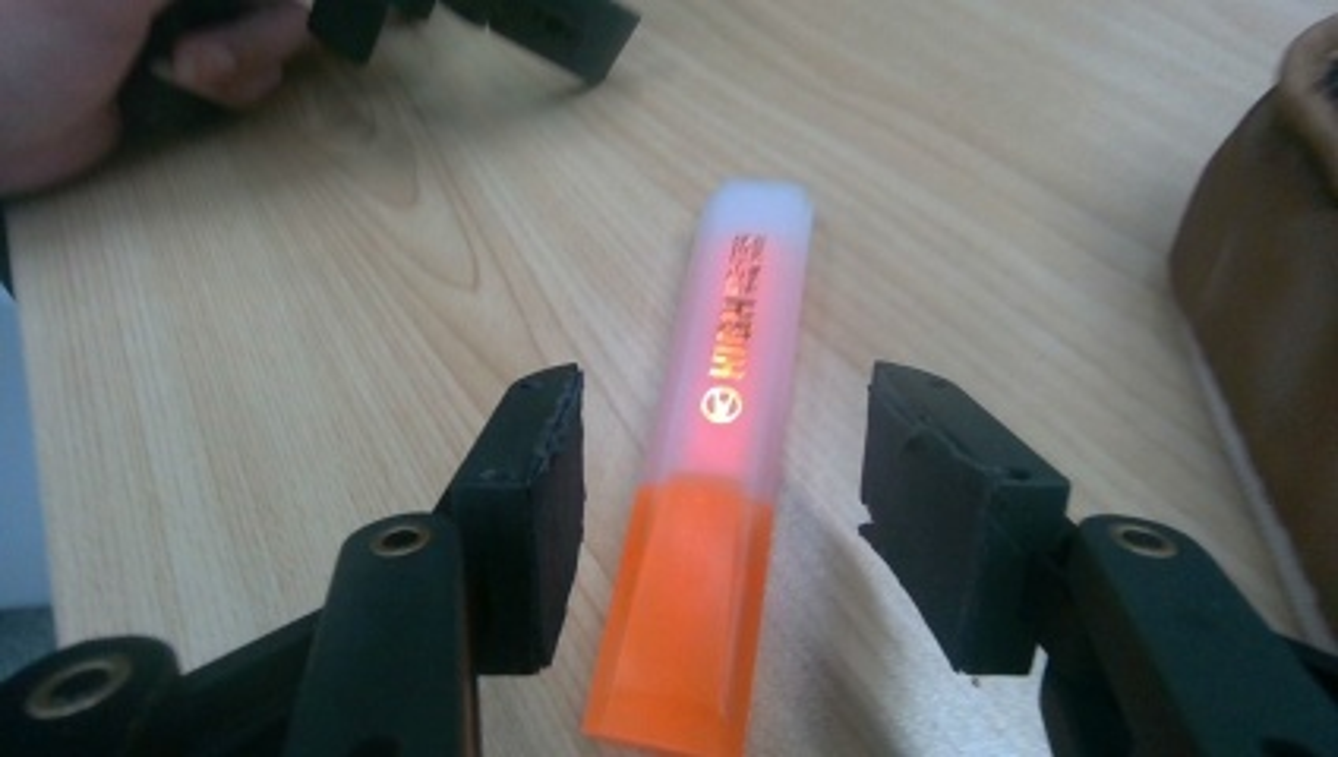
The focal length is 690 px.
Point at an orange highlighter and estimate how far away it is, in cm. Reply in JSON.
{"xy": [670, 692], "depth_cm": 9.9}
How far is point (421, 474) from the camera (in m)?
0.138
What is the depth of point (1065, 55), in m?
0.201
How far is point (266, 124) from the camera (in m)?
0.218
